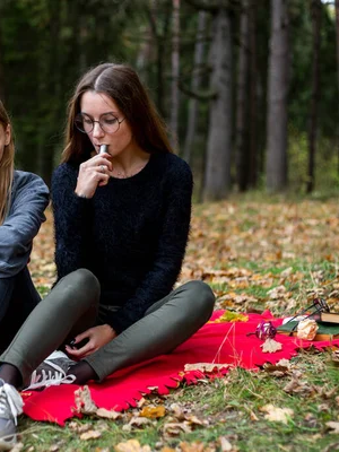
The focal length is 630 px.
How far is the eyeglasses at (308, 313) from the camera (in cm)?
382.2
